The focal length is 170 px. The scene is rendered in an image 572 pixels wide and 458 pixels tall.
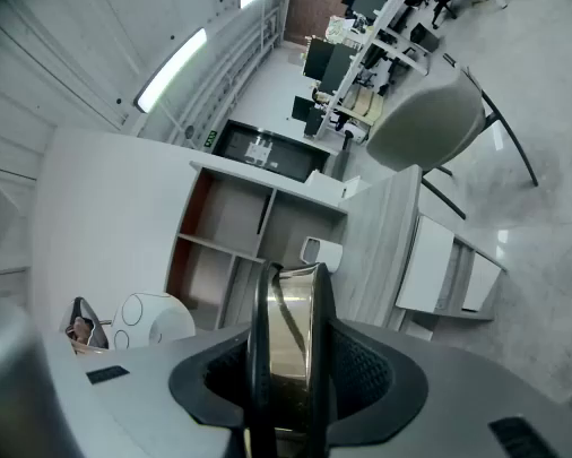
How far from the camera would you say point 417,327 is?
54.9 centimetres

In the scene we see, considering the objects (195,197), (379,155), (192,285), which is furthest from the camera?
(192,285)

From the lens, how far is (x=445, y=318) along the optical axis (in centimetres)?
49.0

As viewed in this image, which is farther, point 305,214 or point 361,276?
point 305,214

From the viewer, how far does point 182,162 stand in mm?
714

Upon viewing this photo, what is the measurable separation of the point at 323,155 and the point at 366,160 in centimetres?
158.2

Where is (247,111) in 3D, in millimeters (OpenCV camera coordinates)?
(-952, -2720, 3534)

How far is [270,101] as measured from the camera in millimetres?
3553

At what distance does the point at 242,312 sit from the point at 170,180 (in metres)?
0.673

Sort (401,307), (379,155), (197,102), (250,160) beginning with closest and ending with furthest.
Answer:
1. (401,307)
2. (379,155)
3. (197,102)
4. (250,160)

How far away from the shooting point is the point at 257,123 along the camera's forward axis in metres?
3.549

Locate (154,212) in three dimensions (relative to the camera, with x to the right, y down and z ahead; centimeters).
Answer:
(-60.3, -7.9, 69.1)

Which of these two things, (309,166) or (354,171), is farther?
(309,166)

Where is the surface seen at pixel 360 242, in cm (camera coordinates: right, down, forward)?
(21.7, 4.0, 47.2)

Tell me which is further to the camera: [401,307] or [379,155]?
[379,155]

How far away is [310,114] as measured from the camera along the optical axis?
273.7cm

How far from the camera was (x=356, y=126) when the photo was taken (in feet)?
8.248

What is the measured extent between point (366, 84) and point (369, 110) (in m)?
1.127

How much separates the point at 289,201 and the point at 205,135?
329.1cm

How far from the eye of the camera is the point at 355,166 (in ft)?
8.833

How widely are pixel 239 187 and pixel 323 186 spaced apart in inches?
27.44

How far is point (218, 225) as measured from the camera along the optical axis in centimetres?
71.3

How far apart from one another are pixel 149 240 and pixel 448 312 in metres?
1.181
